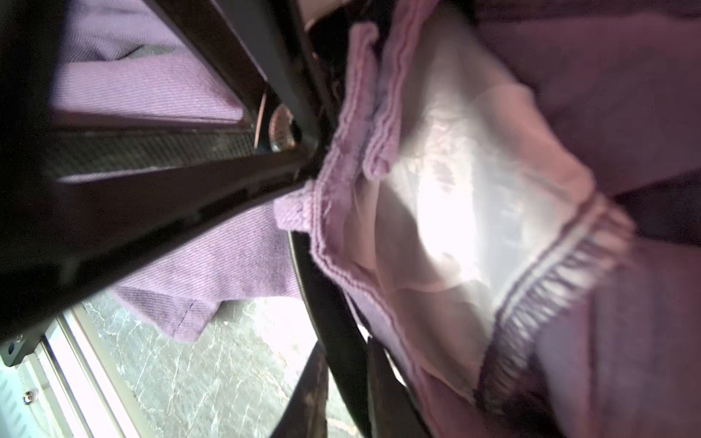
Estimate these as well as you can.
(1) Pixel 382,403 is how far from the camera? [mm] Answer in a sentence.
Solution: The estimated depth of pixel 382,403 from the camera is 66 millimetres.
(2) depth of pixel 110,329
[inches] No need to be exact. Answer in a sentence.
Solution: The camera is separated from pixel 110,329 by 8 inches.
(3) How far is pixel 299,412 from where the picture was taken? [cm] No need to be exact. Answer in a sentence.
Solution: The camera sees pixel 299,412 at a depth of 6 centimetres.
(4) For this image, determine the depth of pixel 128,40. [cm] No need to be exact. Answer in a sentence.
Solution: From the lens, pixel 128,40 is about 16 centimetres away.
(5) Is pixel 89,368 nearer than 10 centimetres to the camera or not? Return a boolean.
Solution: false
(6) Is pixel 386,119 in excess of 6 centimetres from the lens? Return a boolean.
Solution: true
